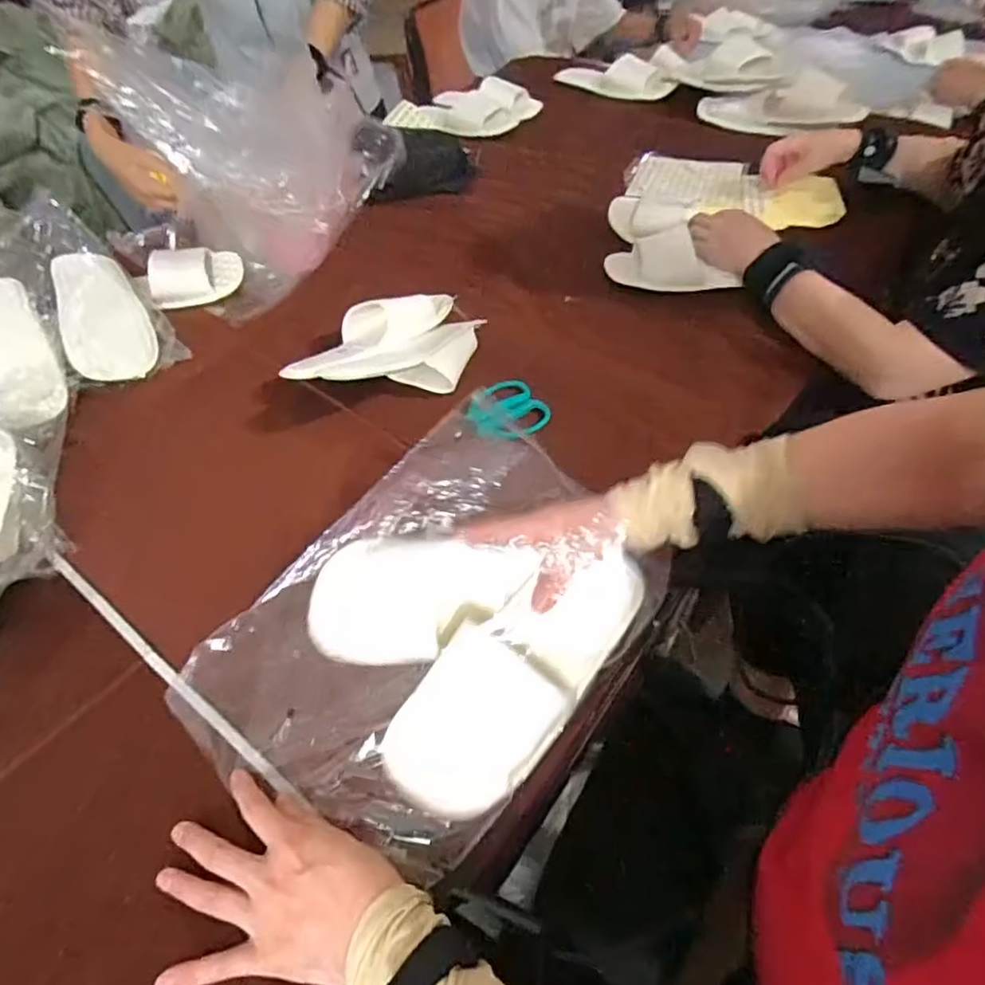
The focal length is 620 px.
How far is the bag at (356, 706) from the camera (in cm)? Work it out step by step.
Endpoints: (531, 436), (223, 783)
Actual size ≈ 37.0 cm
Size in the image = √((531 − 223)² + (783 − 436)²) = 464 px
Depth = focal length × actual size / size in the image = 620 × 37.0 / 464 = 49.4 cm
